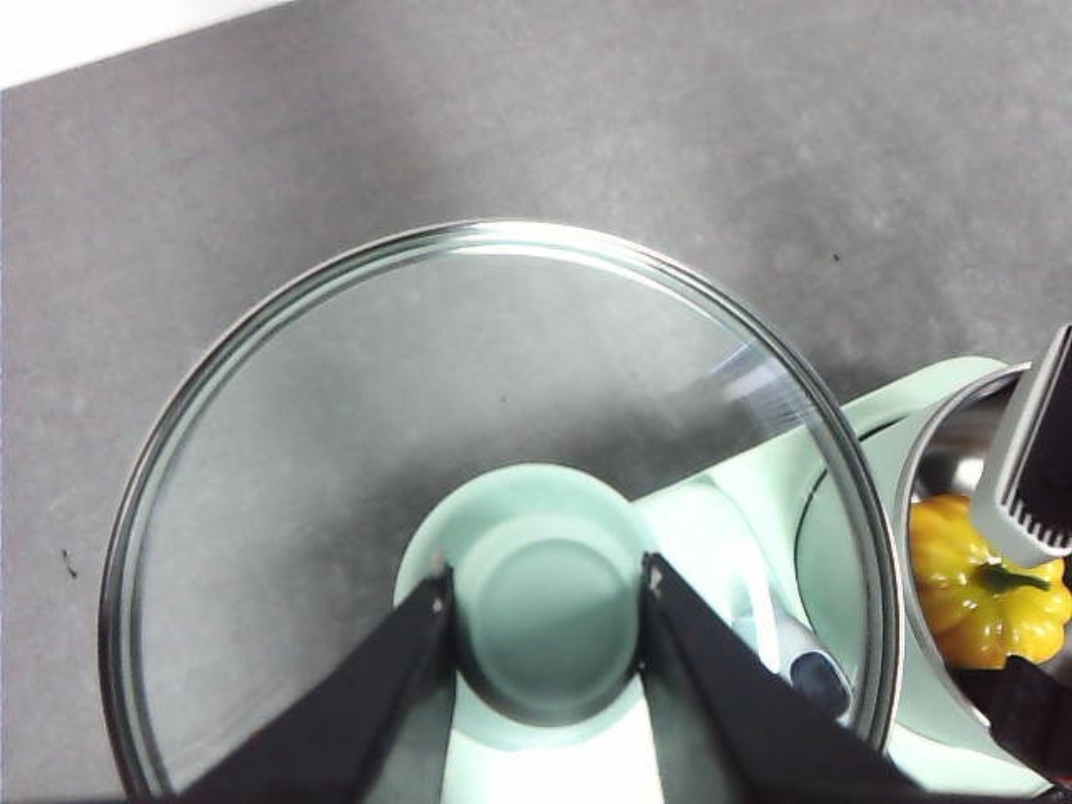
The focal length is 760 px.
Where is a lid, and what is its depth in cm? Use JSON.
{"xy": [444, 355], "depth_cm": 43.1}
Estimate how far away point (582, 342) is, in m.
0.435
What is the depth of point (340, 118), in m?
0.462
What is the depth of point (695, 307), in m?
0.167
